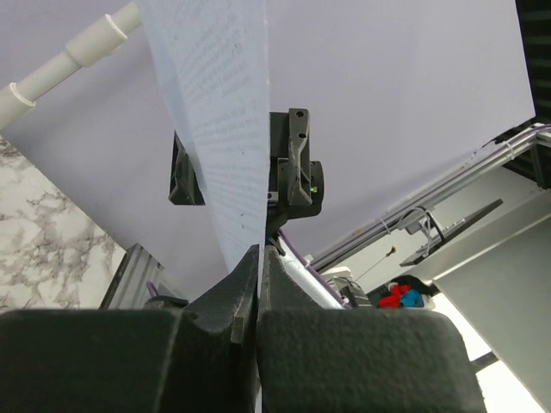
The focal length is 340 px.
How far does the camera sit from point [213, 26], in centimetres?
Answer: 10.3 centimetres
I need the depth offset of point [417, 84] relative to point [36, 202], please. Answer in centimetres.
Answer: 11.5 centimetres
Compare point [403, 306] with point [31, 265]: which one is closer to the camera?
Answer: Point [31, 265]
How much farther into the scene does point [453, 209] lie than point [388, 218], in centimetres?
Answer: 219.3 centimetres
Between point [453, 209] and point [31, 265], how far is it, in centimetres?
Answer: 316.1 centimetres
Checking: how far is point [36, 202] from point [213, 26], in centimetres?
Answer: 63.3 centimetres
How far is it from point [403, 306] over to point [417, 84], in centimetres?
Answer: 220.4 centimetres
